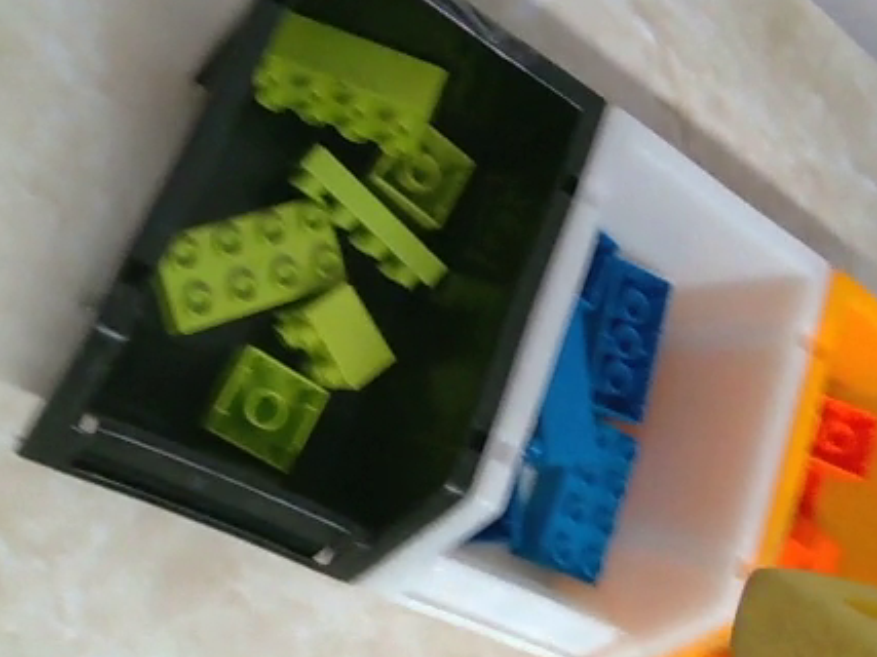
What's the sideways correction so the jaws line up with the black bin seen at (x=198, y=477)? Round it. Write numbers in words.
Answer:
Left four centimetres.
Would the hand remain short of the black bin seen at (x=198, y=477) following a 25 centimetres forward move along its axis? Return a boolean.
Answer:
False
